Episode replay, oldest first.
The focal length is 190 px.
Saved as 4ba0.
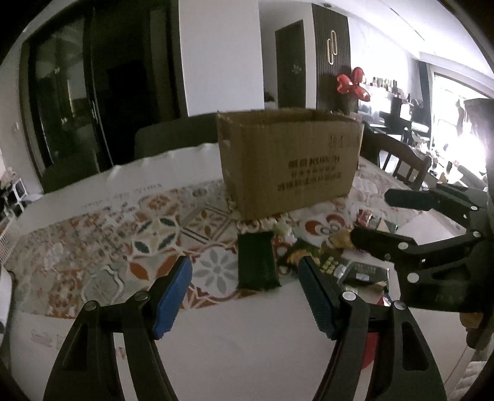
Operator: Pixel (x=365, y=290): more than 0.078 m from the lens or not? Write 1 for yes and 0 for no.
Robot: 1
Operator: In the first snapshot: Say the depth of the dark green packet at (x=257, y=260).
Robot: 0.231 m.
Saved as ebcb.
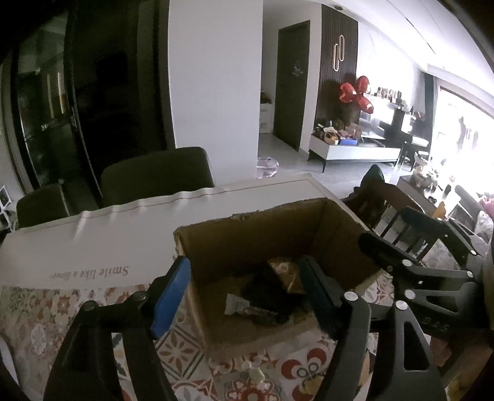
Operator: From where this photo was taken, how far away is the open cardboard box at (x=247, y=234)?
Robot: 0.260 m.
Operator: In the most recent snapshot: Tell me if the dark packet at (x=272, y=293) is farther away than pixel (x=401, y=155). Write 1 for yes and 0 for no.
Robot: 0
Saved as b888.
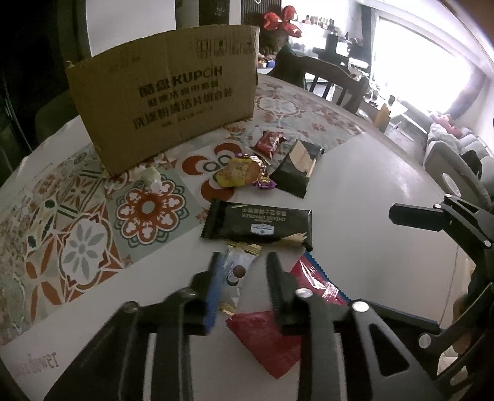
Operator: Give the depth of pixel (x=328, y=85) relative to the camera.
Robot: 0.470 m.
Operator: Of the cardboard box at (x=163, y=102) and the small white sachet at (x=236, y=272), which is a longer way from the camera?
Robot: The cardboard box.
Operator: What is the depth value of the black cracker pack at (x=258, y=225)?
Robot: 0.152 m.
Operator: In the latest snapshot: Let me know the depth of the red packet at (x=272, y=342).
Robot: 0.096 m.
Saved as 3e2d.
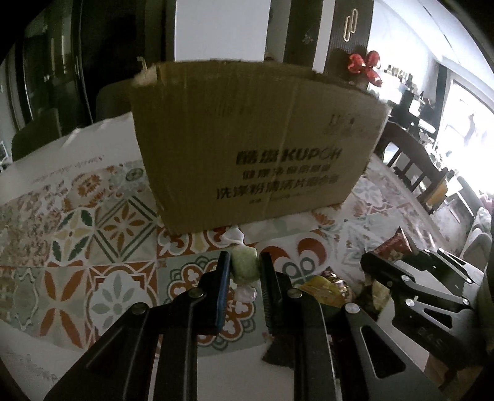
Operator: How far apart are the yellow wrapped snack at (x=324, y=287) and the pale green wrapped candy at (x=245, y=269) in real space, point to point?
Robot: 0.082 m.
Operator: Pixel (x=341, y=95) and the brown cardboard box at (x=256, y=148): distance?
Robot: 0.079 m.
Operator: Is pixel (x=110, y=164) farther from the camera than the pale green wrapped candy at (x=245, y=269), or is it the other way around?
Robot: Pixel (x=110, y=164).
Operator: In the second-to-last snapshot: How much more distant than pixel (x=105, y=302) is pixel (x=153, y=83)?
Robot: 0.033 m.
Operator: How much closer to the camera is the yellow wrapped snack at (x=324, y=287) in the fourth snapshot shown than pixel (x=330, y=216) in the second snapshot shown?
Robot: 0.137 m.
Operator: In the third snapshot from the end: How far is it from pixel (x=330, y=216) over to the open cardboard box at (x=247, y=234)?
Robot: 0.137 m.
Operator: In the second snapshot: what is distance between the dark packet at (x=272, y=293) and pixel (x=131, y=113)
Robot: 1.429 m.
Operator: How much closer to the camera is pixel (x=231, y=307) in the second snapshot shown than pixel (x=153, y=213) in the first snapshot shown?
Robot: 0.074 m.
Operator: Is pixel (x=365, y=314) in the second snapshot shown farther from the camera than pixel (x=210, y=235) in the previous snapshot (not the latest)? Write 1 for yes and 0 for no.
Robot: 0
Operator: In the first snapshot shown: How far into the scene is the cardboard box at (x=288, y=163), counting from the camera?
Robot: 0.256 m.
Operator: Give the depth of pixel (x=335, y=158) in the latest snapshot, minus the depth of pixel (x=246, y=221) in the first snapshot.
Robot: -0.140 m.
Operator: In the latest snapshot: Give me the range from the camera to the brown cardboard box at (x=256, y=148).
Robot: 0.131 m.
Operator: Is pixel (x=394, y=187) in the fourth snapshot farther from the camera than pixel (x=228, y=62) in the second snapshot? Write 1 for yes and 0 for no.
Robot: 0
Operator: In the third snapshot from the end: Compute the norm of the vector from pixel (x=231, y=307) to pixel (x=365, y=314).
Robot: 0.238 m.
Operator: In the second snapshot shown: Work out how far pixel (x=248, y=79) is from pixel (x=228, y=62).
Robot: 0.185 m.
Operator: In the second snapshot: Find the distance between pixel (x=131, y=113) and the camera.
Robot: 1.066 m.
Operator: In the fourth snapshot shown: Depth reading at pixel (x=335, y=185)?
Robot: 0.200 m.
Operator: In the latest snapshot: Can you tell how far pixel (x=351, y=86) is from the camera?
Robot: 0.173 m.
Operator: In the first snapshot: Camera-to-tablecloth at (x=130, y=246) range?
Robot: 0.269 m.
